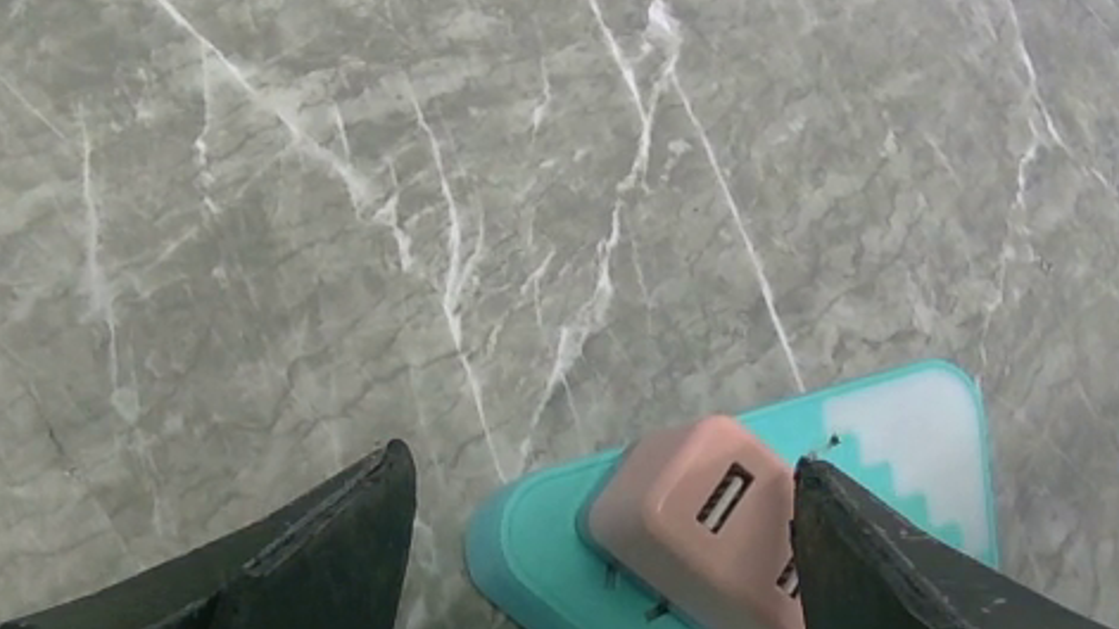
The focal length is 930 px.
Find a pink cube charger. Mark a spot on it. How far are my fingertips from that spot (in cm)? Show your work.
Where the fingertips would meet: at (601, 475), depth ≈ 14.9 cm
Pink cube charger: at (692, 513), depth ≈ 15.5 cm
Ahead = object depth − fingertip depth = 15.5 − 14.9 = 0.6 cm
Right of the fingertips ≈ 1.5 cm
Down from the fingertips ≈ 0.7 cm
Straight-line distance = √(ahead² + right² + down²) = √(0.6² + 1.5² + 0.7²) = 1.8 cm
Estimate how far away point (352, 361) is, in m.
0.219
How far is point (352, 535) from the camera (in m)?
0.120
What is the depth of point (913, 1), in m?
0.422
